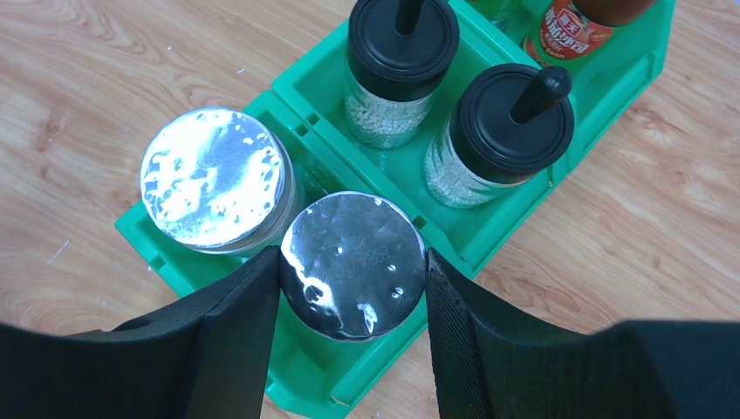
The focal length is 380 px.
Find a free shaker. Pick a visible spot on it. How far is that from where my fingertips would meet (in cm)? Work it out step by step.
Where the fingertips would meet: pixel (351, 256), depth ≈ 14.9 cm
Free shaker: pixel (404, 30), depth ≈ 19.7 cm
Forward = object depth − fingertip depth = 19.7 − 14.9 = 4.8 cm
Right of the fingertips ≈ 2.6 cm
Down from the fingertips ≈ -11.2 cm
Distance = √(forward² + right² + down²) = √(4.8² + 2.6² + (-11.2)²) = 12.5 cm
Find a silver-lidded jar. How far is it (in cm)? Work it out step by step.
Location: (222, 192)
Edge pixels: (149, 214), (287, 154)
Apparent size = √((287 − 149)² + (214 − 154)²) = 150 px
Physical size ≈ 5.6 cm
Depth = focal length × physical size ÷ apparent size = 380 × 5.6 ÷ 150 = 14.2 cm
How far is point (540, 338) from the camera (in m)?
0.063
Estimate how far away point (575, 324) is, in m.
0.291
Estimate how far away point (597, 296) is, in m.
0.295
